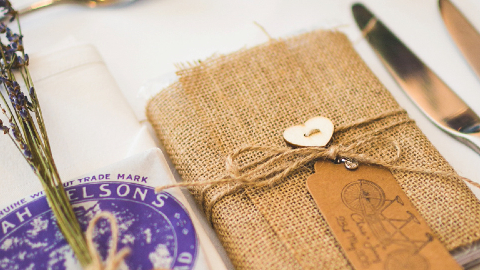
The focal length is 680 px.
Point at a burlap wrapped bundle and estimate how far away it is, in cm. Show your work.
Pixel: (287, 208)
Edge pixels: (180, 73), (455, 249)
Size in pixels = √((455 − 180)² + (249 − 73)²) = 326 px
Real size ≈ 14.3 cm
Depth = focal length × real size / size in pixels = 680 × 14.3 / 326 = 29.8 cm
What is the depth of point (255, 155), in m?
0.291
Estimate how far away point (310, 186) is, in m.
0.280
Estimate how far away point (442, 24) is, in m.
0.384
